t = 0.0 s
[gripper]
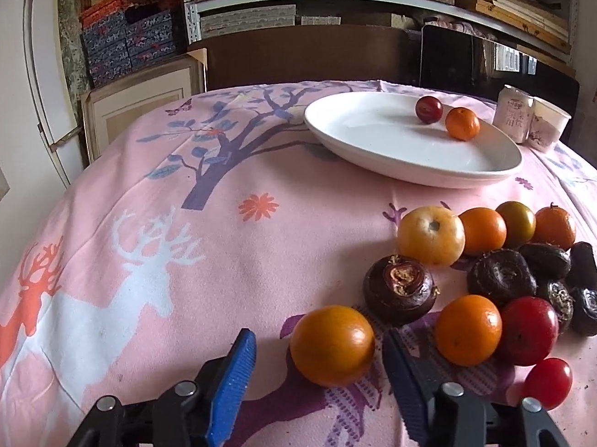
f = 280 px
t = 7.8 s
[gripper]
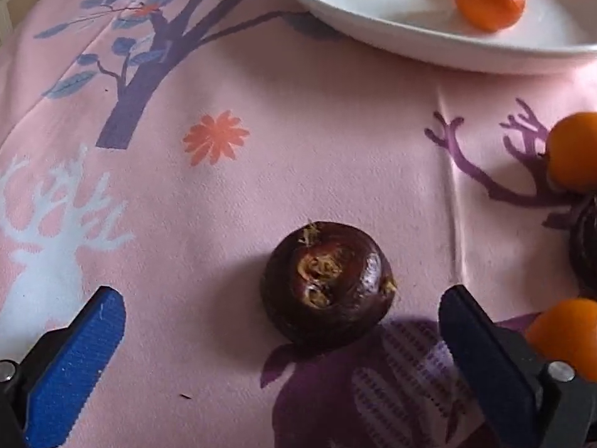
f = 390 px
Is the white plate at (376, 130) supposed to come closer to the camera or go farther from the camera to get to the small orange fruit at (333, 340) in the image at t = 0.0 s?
closer
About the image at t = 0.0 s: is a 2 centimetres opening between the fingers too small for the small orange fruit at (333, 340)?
yep
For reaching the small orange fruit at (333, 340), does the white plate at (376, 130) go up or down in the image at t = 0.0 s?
down
